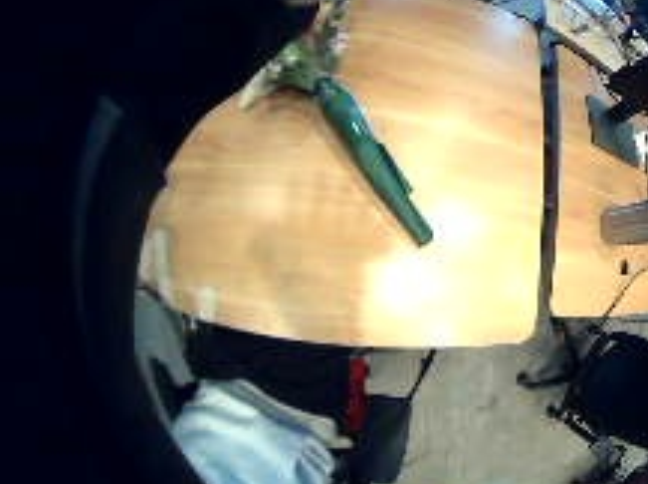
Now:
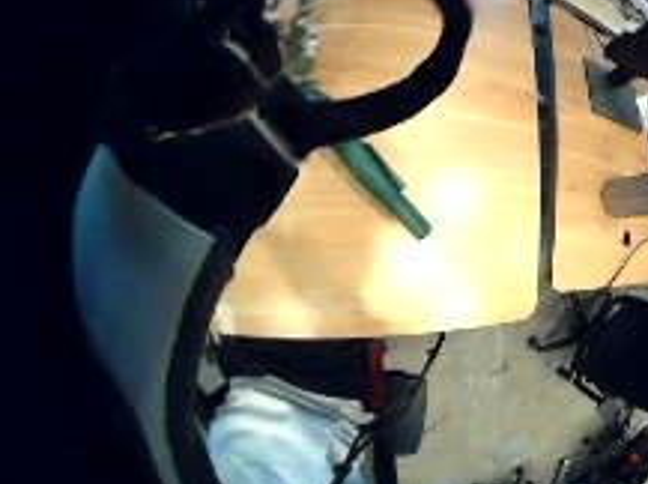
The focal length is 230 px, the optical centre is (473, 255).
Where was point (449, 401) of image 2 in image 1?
[431, 436]
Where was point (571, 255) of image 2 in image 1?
[571, 279]
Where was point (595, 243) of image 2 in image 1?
[594, 269]
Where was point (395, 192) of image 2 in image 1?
[402, 195]
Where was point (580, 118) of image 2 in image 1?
[581, 149]
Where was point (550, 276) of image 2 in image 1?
[549, 299]
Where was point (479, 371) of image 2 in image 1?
[465, 406]
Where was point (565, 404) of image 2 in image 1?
[555, 444]
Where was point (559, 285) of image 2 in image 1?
[558, 309]
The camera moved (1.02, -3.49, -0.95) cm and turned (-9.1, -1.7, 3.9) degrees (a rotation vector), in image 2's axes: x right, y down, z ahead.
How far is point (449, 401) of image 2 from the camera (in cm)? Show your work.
Match in image 1: (431, 436)
Lens distortion: too large to triangulate
Depth by eye ≈ 111.8 cm
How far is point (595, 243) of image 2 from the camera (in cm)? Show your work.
Match in image 1: (594, 269)
Lens distortion: too large to triangulate
Depth by eye ≈ 47.1 cm
